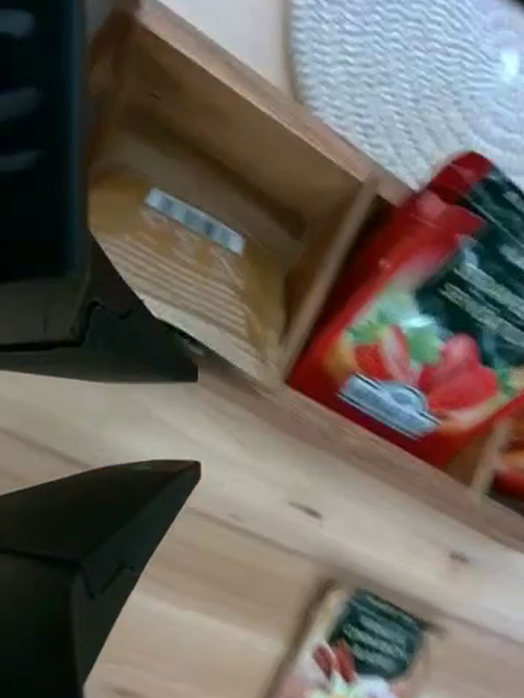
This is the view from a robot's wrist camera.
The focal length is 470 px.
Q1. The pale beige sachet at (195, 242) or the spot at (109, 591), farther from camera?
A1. pale beige sachet at (195, 242)

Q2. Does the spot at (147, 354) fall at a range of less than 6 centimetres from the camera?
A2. no

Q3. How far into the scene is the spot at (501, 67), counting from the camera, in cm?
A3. 21.1

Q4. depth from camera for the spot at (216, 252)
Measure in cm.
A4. 14.0

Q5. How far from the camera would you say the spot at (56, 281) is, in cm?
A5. 3.5

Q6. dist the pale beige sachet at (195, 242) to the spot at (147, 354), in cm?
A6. 6.8

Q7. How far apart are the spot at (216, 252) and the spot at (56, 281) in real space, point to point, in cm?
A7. 10.8

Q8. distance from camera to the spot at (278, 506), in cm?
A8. 17.6

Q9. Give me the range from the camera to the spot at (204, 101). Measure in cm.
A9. 13.8

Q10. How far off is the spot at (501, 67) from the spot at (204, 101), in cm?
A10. 14.9

